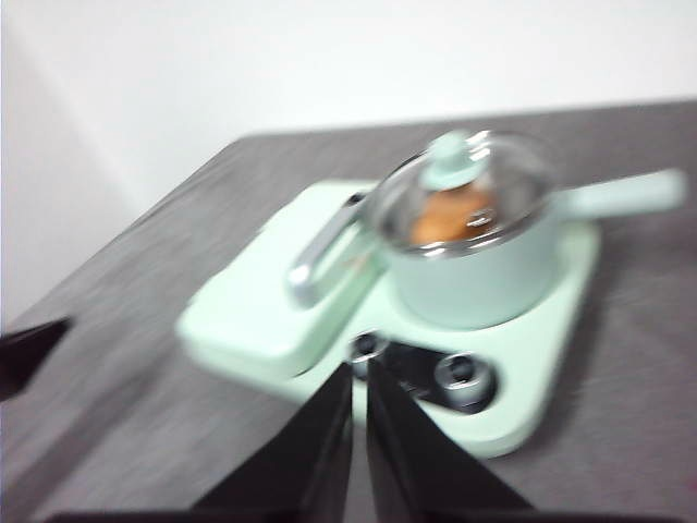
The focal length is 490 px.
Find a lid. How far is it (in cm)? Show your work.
Pixel: (465, 195)
Endpoints: (373, 228), (550, 155)
Apparent size = sqrt((550 - 373)^2 + (228 - 155)^2) = 191 px
Actual size: about 15.3 cm
Depth = focal length * actual size / apparent size = 490 * 15.3 / 191 = 39.3 cm
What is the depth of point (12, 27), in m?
1.272
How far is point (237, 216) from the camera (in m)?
0.832
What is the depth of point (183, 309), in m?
0.672
